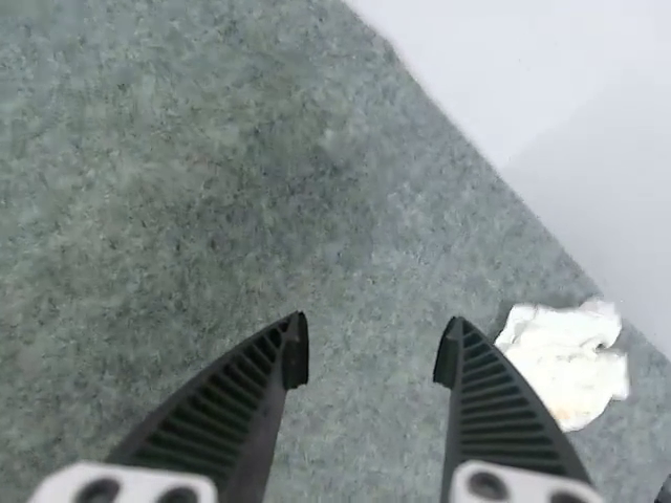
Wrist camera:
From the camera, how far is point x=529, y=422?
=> 0.089 m
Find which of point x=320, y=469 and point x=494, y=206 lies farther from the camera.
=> Point x=494, y=206
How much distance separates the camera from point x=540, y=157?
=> 0.268 m
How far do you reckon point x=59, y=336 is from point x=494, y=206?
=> 0.233 m
